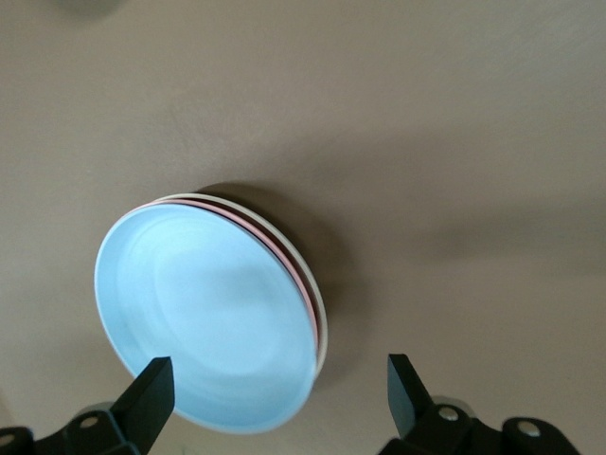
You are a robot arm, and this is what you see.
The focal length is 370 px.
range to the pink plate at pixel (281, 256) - 0.244 m
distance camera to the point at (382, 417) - 0.312 m
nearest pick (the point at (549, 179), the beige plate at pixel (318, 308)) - The point at (549, 179)
